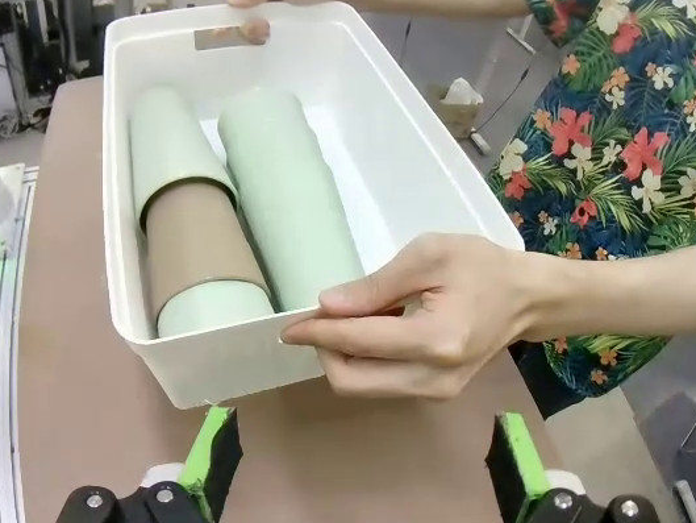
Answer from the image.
Question: How far is pixel column 655, row 177 from where the picture was taken? Measure in inches. No need to be exact. Digits only.
Answer: 18

Question: How far is pixel column 46, row 499 from where the picture was taken? Measure in inches. No need to be exact. Digits only.
Answer: 15

Question: How far is pixel column 575, row 192 from where the picture was taken? Measure in inches. No need to be exact. Digits only.
Answer: 22

Question: How far is pixel column 30, row 11 from where the picture was taken? Measure in inches. No need to be exact. Digits only.
Answer: 71

Question: How far is pixel column 592, row 405 from where the picture was taken? Measure in inches. No need to be exact. Digits only.
Answer: 64

Question: How far is pixel column 424, row 69 from where the picture was taken? Measure in inches. No need to be exact. Digits only.
Answer: 118

